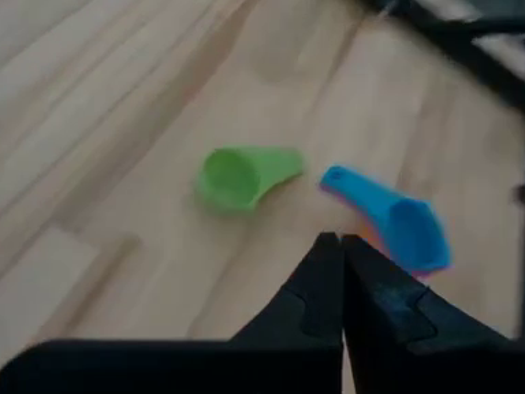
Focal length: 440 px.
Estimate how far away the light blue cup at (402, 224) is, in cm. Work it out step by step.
Actual size ≈ 13.5 cm
Edges: (347, 167), (444, 268)
Size in the image = √((444 - 347)² + (268 - 167)²) = 140 px
Distance from the camera = focal length · actual size / size in the image = 440 · 13.5 / 140 = 42.4 cm
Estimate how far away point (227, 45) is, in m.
0.51
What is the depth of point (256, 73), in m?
0.51
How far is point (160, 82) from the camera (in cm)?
44.7
